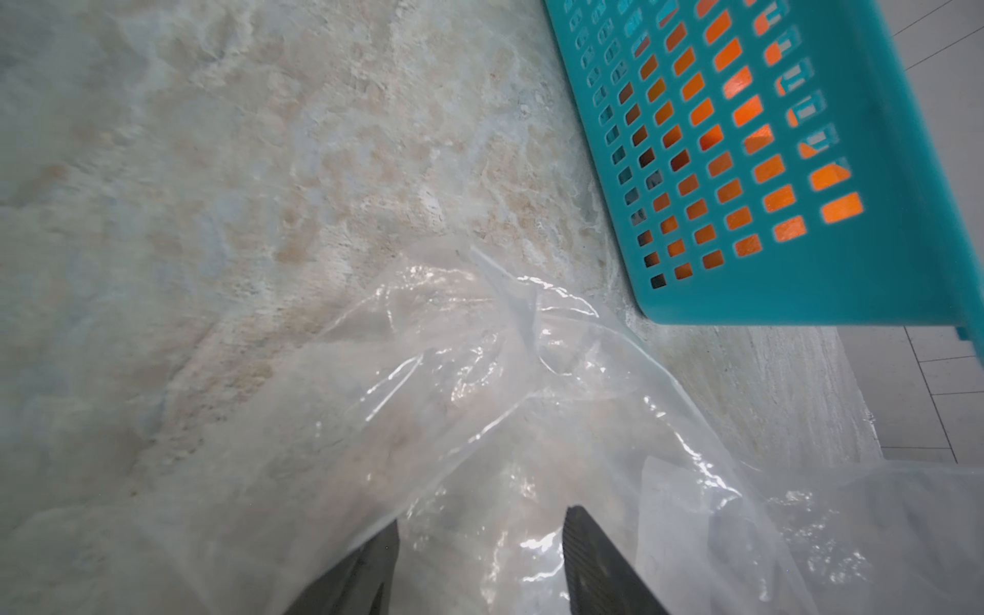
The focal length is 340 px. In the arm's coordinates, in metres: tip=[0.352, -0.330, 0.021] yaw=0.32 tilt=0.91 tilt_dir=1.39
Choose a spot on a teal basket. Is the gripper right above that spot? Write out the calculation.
Teal basket: pixel (780, 199)
Where the gripper would land: (456, 503)
Error right in the picture ≈ 0.088 m
Error up in the picture ≈ 0.093 m
Picture right, in the arm's axes = (cos(yaw), sin(yaw)) = (cos(0.32), sin(0.32)) = (0.949, 0.315)
Picture up, in the arm's axes = (-sin(yaw), cos(yaw)) = (-0.315, 0.949)
Move = error right × picture right + error up × picture up = 0.088 × (0.949, 0.315) + 0.093 × (-0.315, 0.949) = (0.054, 0.116) m
Target = tip + move = (0.352, -0.330) + (0.054, 0.116) = (0.406, -0.214) m
Length of the move = √(0.054² + 0.116²) = 0.128 m
Lined up (within 0.02 m)? 0.128 ≥ 0.02, so no
